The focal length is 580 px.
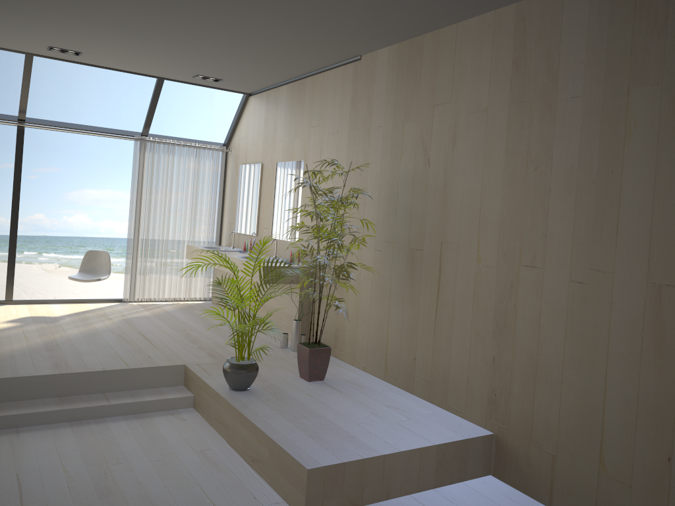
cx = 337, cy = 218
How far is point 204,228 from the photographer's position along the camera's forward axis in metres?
7.75

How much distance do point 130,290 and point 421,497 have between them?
16.7ft

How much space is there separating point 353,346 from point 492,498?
1946 mm

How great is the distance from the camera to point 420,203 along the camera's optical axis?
14.6 ft

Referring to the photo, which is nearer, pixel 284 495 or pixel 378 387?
pixel 284 495

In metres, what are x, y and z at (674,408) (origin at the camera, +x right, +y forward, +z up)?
(1.60, 2.77, -0.91)

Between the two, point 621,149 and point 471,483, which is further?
point 471,483

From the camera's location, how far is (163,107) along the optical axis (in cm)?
1717

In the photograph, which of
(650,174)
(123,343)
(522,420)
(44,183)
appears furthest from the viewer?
(44,183)

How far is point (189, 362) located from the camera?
4827mm

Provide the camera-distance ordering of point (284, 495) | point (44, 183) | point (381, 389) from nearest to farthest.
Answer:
point (284, 495), point (381, 389), point (44, 183)

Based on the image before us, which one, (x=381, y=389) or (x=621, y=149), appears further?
(x=381, y=389)

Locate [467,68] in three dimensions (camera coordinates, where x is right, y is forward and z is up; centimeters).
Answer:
(91, 410, 105)

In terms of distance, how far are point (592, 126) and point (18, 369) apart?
4219 millimetres

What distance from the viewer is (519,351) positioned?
11.7ft

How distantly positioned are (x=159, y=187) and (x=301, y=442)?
4909mm

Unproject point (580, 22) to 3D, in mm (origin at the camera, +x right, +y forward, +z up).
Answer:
(1390, 3339, 1122)

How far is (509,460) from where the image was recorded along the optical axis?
11.8 feet

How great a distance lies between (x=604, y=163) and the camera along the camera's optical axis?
124 inches

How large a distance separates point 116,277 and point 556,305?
15.6m

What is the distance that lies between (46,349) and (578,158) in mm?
4364

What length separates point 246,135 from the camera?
7.45 metres

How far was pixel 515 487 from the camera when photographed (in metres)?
3.53
